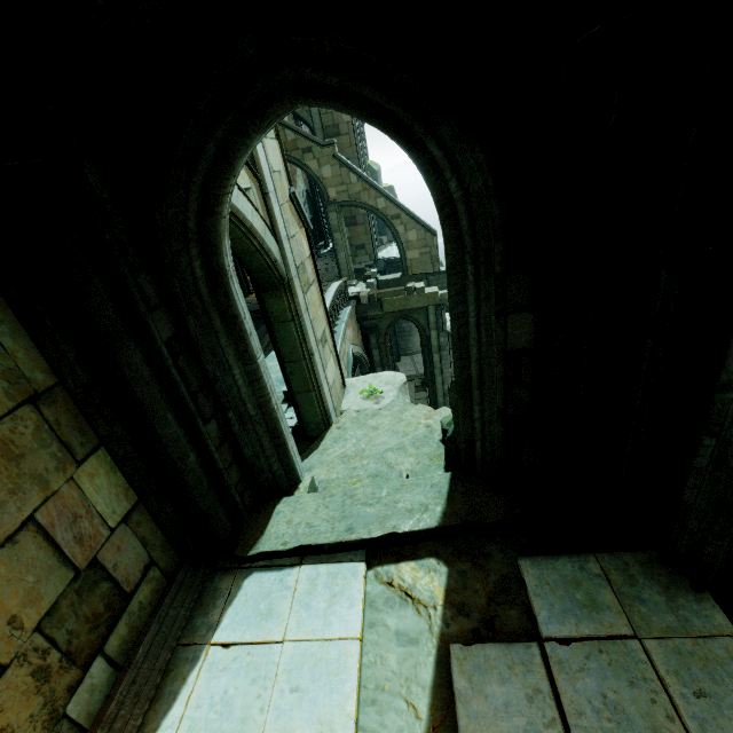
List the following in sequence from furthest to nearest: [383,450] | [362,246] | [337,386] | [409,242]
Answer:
[362,246] → [409,242] → [337,386] → [383,450]

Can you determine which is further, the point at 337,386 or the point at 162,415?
the point at 337,386

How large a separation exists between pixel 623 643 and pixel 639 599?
49 cm

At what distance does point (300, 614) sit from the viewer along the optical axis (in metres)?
3.87

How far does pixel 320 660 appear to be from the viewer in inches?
136

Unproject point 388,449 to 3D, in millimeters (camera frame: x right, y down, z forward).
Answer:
(412, 1530, 6754)

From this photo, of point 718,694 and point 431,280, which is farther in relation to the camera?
point 431,280

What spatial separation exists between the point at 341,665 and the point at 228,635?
4.24ft

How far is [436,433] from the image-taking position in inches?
271

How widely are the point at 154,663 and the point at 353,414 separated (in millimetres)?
6529

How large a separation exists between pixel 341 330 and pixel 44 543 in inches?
487

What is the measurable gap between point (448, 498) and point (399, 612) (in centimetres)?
140

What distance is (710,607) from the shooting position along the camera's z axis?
3.29 meters

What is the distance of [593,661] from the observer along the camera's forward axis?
10.2ft

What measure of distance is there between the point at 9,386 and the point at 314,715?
144 inches

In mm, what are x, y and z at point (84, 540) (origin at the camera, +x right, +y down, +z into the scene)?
(-2538, 1560, 3295)

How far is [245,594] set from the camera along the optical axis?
4.18 m

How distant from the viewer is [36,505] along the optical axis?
116 inches

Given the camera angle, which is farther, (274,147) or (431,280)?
(431,280)

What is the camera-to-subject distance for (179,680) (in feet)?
11.6

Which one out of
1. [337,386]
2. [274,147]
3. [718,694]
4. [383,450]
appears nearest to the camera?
[718,694]

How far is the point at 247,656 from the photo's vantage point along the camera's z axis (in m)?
3.63

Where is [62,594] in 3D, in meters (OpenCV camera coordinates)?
(-2.53, 1.90, 3.05)
